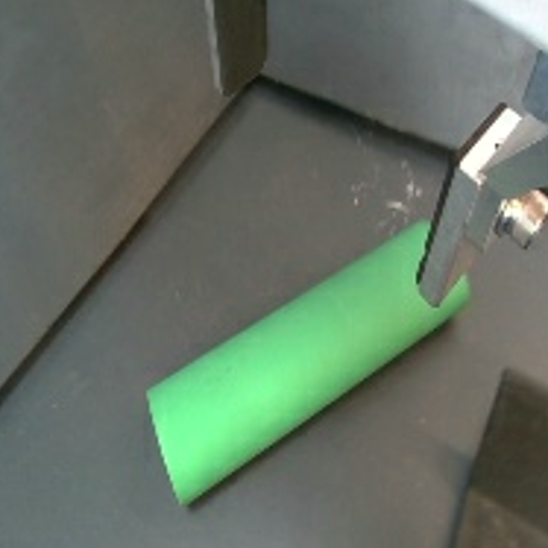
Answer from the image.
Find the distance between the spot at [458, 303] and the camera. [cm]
21.8 centimetres
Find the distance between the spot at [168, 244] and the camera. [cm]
27.6 centimetres
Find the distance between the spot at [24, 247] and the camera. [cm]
24.1 centimetres
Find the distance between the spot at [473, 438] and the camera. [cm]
20.4 centimetres
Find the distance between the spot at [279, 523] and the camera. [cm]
19.6 centimetres
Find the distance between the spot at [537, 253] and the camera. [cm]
24.9 centimetres
